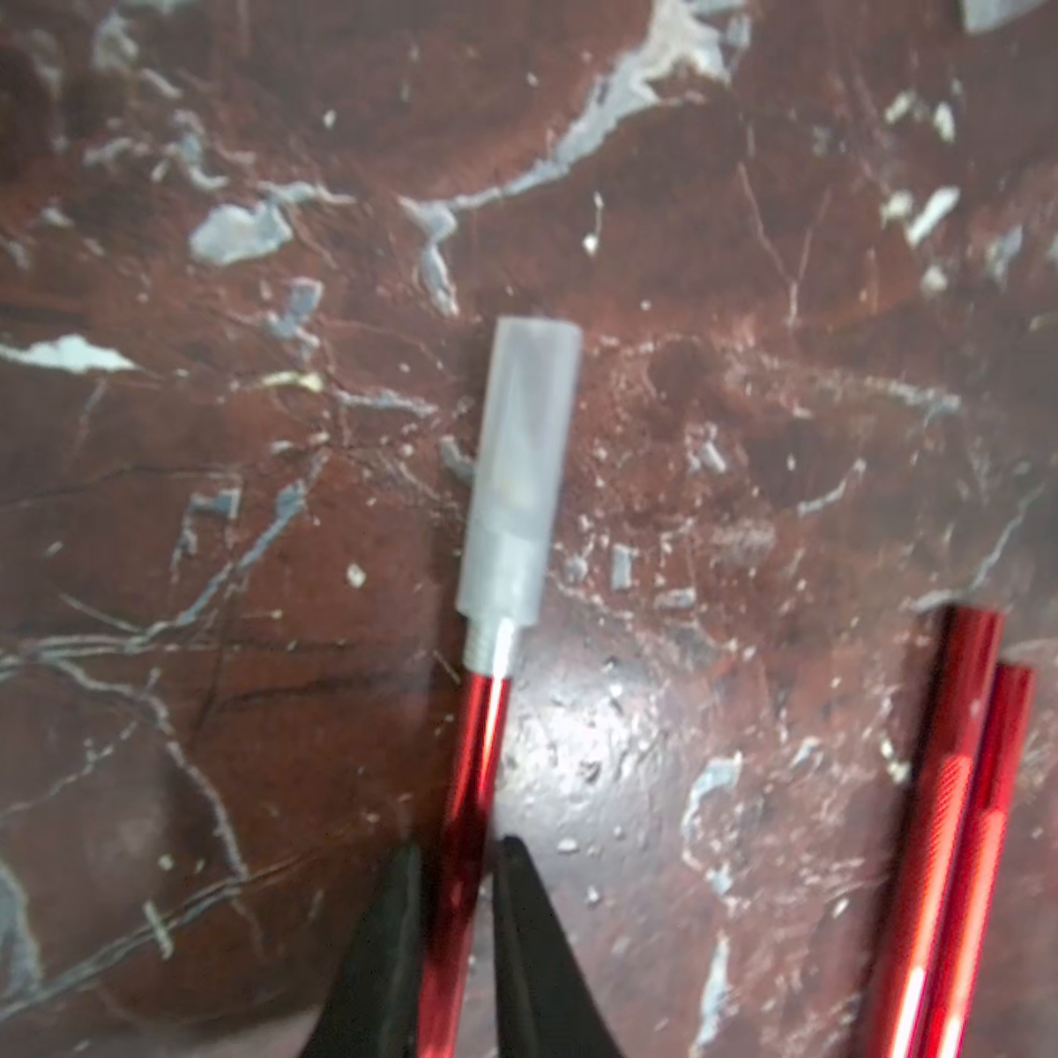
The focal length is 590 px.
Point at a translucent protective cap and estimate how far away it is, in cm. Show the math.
Pixel: (537, 346)
Edges: (477, 465), (561, 477)
Apparent span = sqrt((561 - 477)^2 + (477 - 465)^2) = 85 px
Real span ≈ 1.3 cm
Depth = focal length * real span / apparent span = 590 * 1.3 / 85 = 9.0 cm
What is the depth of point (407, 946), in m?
0.073
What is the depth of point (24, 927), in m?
0.085
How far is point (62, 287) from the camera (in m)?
0.078
